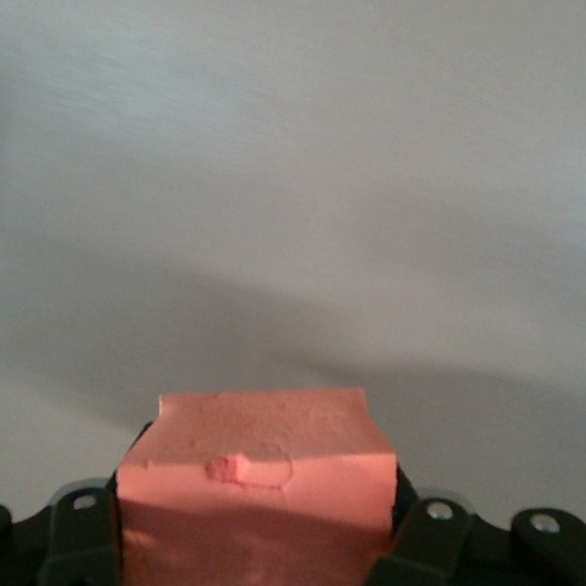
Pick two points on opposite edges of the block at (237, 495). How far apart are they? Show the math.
Real span ≈ 5.9 cm
Opposite edges: (117, 495), (394, 495)
Apparent span = 394 − 117 = 277 px
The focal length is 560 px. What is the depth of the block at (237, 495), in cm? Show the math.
Distance from the camera = focal length × real span ÷ apparent span = 560 × 5.9 ÷ 277 = 11.9 cm
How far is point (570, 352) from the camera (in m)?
0.217
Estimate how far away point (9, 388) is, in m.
0.257
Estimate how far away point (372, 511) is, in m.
0.120
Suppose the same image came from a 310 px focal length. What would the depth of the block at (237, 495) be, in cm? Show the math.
Distance from the camera = focal length × real span ÷ apparent span = 310 × 5.9 ÷ 277 = 6.6 cm
